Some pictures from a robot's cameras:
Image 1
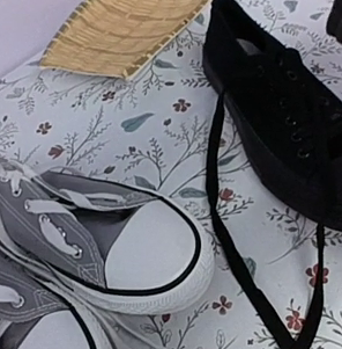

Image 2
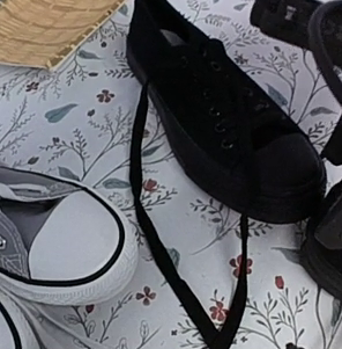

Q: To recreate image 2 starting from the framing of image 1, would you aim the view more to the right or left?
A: Right.
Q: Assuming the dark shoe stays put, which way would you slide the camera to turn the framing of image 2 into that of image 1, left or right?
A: Left.
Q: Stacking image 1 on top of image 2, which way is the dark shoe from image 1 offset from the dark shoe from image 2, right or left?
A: Right.
